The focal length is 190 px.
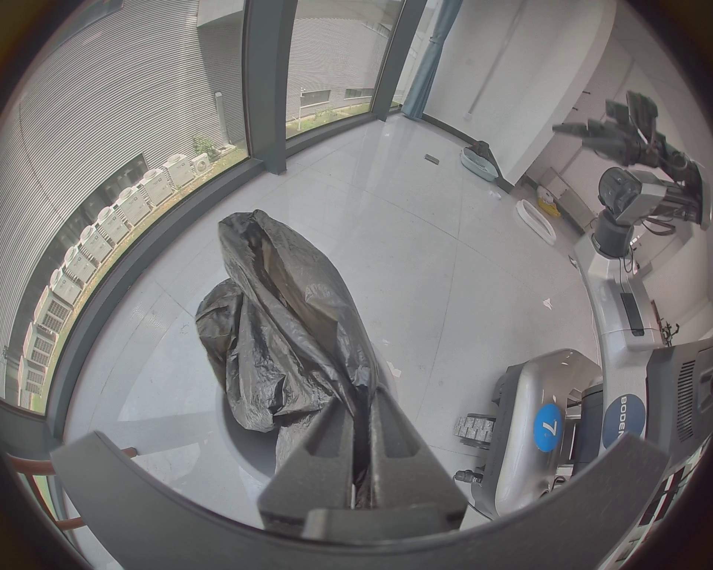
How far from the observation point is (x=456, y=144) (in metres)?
1.740

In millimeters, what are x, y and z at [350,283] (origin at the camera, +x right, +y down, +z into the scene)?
(-18, -6, 579)

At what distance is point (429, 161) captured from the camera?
3.918 feet

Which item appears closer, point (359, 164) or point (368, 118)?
point (359, 164)

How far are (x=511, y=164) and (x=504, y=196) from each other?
1.082ft

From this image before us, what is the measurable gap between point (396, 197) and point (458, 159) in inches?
47.44

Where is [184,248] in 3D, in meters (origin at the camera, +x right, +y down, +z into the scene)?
(-0.564, -0.121, 0.497)

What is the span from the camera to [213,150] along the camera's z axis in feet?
1.721

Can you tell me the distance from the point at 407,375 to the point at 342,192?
28.67 inches

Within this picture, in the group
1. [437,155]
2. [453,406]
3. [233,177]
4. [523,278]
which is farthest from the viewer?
[437,155]

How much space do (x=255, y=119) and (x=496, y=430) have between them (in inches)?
47.46

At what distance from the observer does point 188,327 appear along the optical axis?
40.3 centimetres

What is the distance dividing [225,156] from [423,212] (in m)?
0.890

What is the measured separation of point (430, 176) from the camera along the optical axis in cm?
106.3

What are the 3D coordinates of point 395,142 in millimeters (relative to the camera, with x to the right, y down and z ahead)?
(294, -1071, 1236)

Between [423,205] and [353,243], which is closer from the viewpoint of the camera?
[353,243]

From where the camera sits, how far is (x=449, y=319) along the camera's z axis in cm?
59.6

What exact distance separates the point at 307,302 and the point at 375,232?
0.660 m

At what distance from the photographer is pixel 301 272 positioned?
87 millimetres

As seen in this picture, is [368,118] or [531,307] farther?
[368,118]

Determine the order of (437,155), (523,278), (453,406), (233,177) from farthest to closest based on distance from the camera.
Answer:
(437,155), (523,278), (233,177), (453,406)

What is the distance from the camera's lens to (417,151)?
1251mm

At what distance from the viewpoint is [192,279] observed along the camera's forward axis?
461mm
